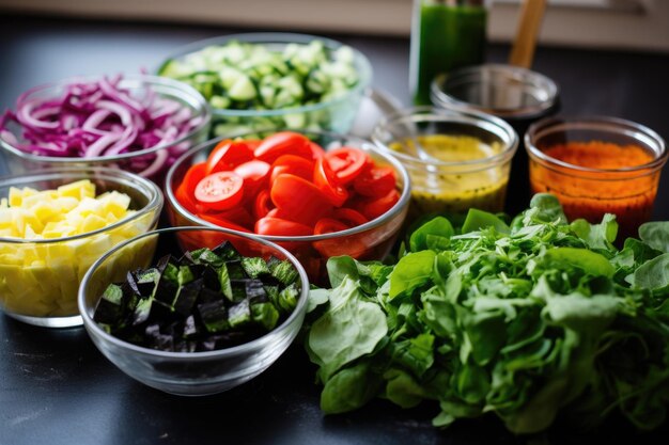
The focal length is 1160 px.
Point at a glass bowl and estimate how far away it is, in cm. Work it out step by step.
Pixel: (313, 244)
Opposite edges: (166, 191), (401, 225)
Size in the image = √((401 − 166)² + (225 − 191)²) = 237 px
Actual size ≈ 14.9 cm
Depth = focal length × actual size / size in the image = 1160 × 14.9 / 237 = 72.9 cm
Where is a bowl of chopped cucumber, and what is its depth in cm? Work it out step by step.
Pixel: (193, 306)
Opposite edges: (80, 311), (305, 302)
Size in the image = √((305 − 80)² + (311 − 302)²) = 225 px
Actual size ≈ 12.6 cm
Depth = focal length × actual size / size in the image = 1160 × 12.6 / 225 = 65.0 cm
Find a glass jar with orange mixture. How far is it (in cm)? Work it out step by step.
Pixel: (597, 168)
Opposite edges: (525, 141), (656, 189)
Size in the image = √((656 − 525)² + (189 − 141)²) = 140 px
Actual size ≈ 9.5 cm
Depth = focal length × actual size / size in the image = 1160 × 9.5 / 140 = 78.7 cm
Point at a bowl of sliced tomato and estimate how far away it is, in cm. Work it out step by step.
Pixel: (294, 194)
Opposite edges: (168, 177), (407, 207)
Size in the image = √((407 − 168)² + (207 − 177)²) = 241 px
Actual size ≈ 15.5 cm
Depth = focal length × actual size / size in the image = 1160 × 15.5 / 241 = 74.6 cm
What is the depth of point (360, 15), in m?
1.16
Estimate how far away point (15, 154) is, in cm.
78.7
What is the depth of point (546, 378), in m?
0.62
